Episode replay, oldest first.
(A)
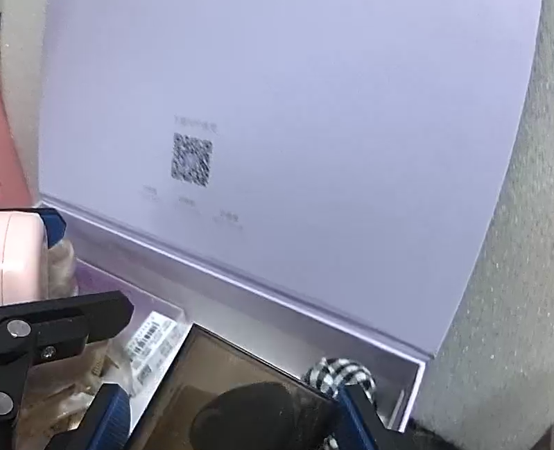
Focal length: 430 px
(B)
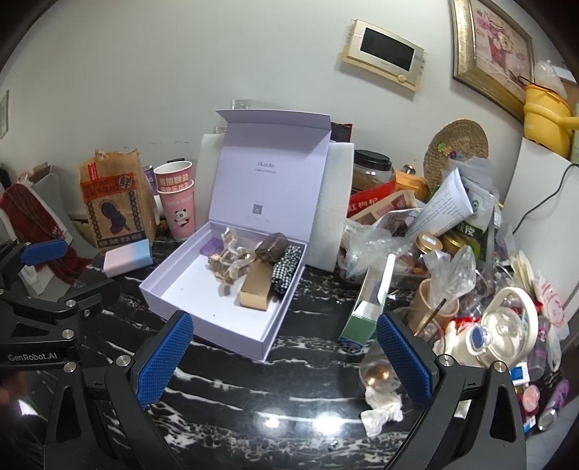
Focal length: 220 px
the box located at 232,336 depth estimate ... 10.6 in.
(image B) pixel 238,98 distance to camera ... 20.6 in.
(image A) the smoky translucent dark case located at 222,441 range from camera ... 3.9 in.
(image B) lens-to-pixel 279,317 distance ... 12.6 in.
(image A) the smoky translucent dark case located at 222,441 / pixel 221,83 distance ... 4.7 in.
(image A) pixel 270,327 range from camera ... 7.1 in.
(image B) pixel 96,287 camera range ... 4.1 in.
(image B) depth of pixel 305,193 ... 15.9 in.
